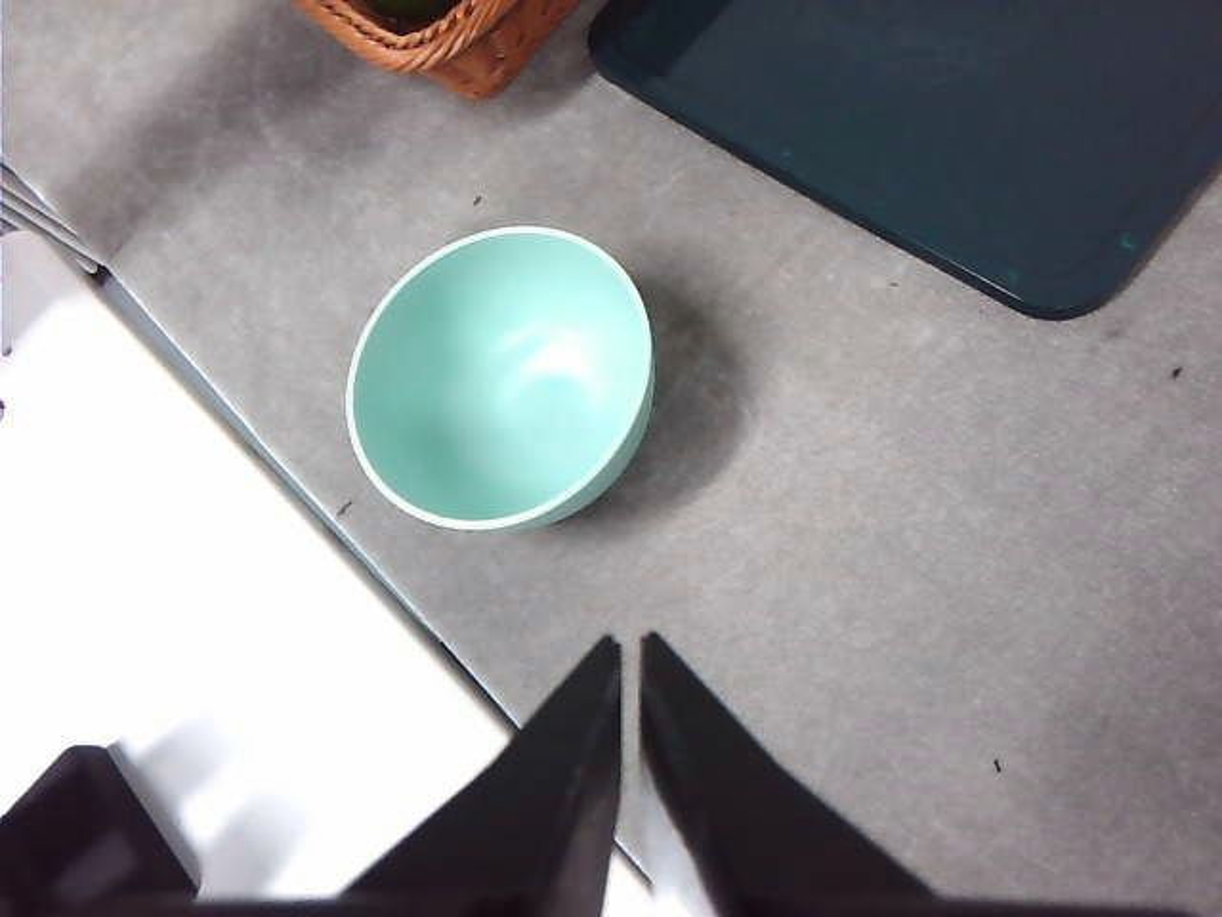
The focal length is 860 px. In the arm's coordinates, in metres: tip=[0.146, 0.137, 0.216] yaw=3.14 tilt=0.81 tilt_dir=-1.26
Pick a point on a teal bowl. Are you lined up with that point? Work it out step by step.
Teal bowl: pixel (503, 371)
Spot straight below the gripper: (798, 752)
Error right in the image ≈ -0.114 m
Error up in the image ≈ 0.156 m
Image right, in the arm's axes = (cos(yaw), sin(yaw)) = (cos(3.14), sin(3.14)) = (-1.000, 0.002)
Image up, in the arm's axes = (-sin(yaw), cos(yaw)) = (-0.002, -1.000)
Move = error right × image right + error up × image up = -0.114 × (-1.000, 0.002) + 0.156 × (-0.002, -1.000) = (0.114, -0.156) m
Goal = tip + move = (0.146, 0.137) + (0.114, -0.156) = (0.260, -0.019) m
Length of the move = √(0.114² + (-0.156)²) = 0.193 m
Lined up (within 0.02 m)? 0.193 ≥ 0.02, so no
